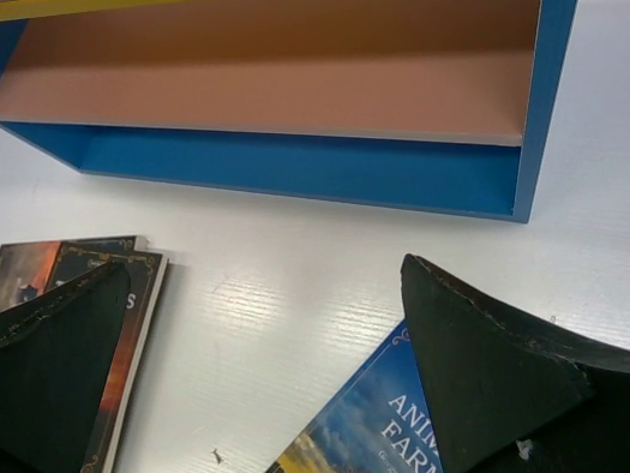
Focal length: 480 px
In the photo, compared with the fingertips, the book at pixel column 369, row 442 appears lower.
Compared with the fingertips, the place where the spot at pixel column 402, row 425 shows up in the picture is lower.
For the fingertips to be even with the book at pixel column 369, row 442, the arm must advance 9 mm.
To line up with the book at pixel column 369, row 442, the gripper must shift right.
